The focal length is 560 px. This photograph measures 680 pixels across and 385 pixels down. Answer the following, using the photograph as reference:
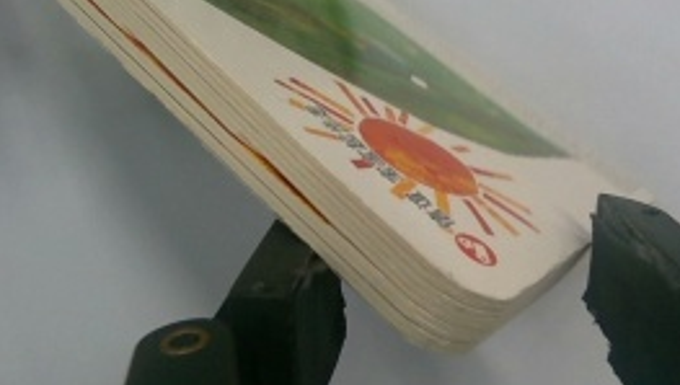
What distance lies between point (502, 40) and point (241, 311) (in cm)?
17.6

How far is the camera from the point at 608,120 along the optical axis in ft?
0.610

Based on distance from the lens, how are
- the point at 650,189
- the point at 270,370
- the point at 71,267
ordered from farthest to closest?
1. the point at 71,267
2. the point at 650,189
3. the point at 270,370

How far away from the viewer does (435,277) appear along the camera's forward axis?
0.075m

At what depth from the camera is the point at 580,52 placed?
0.202m

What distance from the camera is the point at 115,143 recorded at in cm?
21.8

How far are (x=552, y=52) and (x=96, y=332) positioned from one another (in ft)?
0.598

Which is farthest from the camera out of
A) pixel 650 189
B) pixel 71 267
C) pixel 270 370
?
pixel 71 267

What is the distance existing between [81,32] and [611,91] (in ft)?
0.706

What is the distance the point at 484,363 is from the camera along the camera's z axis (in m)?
0.155

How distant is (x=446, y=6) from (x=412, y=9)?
0.045ft

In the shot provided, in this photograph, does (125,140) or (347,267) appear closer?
(347,267)

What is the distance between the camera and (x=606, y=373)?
147mm

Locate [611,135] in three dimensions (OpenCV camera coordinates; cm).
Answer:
(9.3, -2.0, 18.3)

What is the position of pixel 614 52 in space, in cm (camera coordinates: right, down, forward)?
(10.3, -5.3, 20.0)

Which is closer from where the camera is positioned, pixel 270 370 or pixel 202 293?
pixel 270 370

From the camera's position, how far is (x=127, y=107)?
0.743ft

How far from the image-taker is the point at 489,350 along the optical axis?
0.156 m

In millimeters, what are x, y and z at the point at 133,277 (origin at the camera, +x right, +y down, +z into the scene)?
(-65, 27, 189)

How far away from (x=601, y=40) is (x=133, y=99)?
7.10 inches

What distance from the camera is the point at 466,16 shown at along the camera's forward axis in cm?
22.1

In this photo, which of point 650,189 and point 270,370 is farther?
point 650,189
